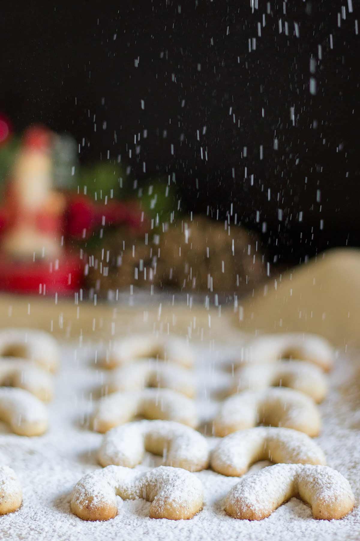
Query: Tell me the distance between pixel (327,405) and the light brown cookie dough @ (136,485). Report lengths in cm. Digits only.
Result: 18.0
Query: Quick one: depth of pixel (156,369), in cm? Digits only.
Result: 65.1
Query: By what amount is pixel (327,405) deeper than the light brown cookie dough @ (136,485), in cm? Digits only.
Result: 14.3
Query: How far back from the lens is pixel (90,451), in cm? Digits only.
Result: 54.7
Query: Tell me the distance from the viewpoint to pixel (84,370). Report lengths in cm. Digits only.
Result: 68.9
